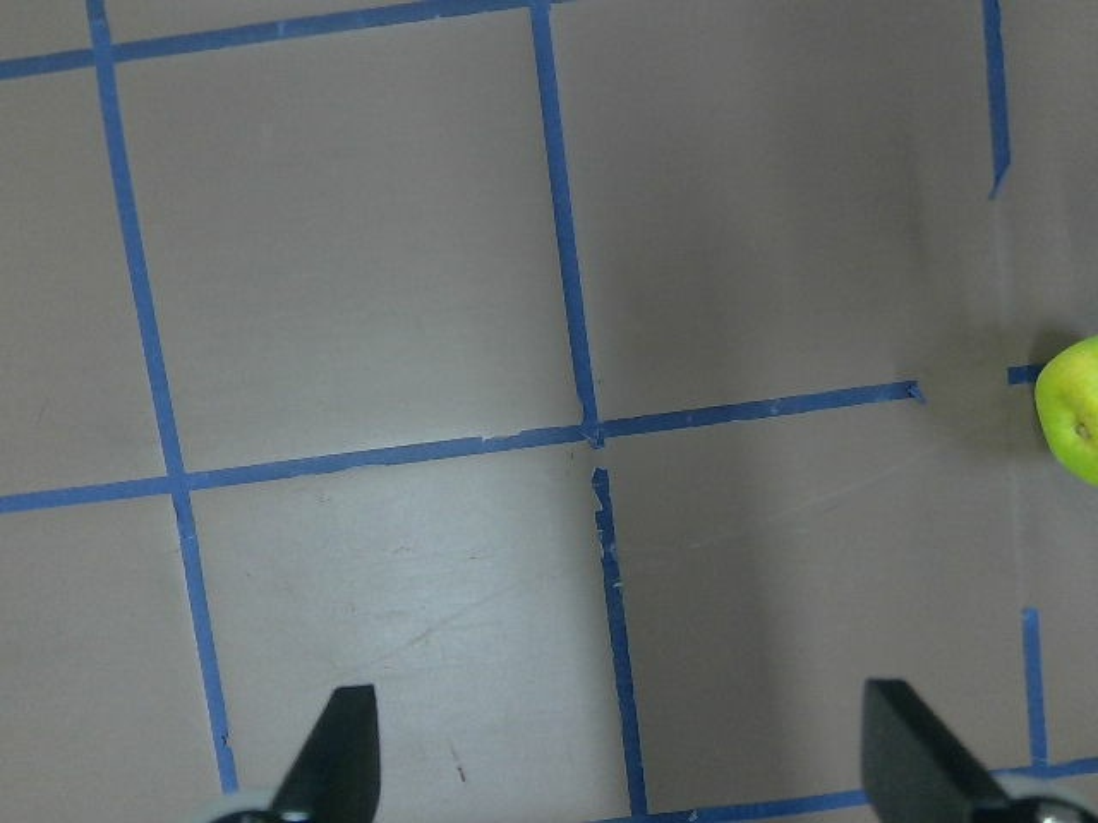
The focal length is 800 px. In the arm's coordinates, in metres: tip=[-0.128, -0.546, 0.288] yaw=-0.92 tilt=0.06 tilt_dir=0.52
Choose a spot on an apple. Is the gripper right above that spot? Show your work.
Apple: pixel (1066, 393)
Where the gripper would land: (576, 485)
Error right in the image ≈ 0.255 m
Error up in the image ≈ 0.050 m
Image right, in the arm's axes = (cos(yaw), sin(yaw)) = (cos(-0.92), sin(-0.92)) = (0.606, -0.796)
Image up, in the arm's axes = (-sin(yaw), cos(yaw)) = (0.796, 0.606)
Move = error right · image right + error up · image up = 0.255 · (0.606, -0.796) + 0.050 · (0.796, 0.606) = (0.194, -0.173) m
Goal = tip + move = (-0.128, -0.546) + (0.194, -0.173) = (0.066, -0.719) m
Distance to move = √(0.194² + (-0.173)²) = 0.260 m
Lined up (within 0.02 m)? 0.260 ≥ 0.02, so no
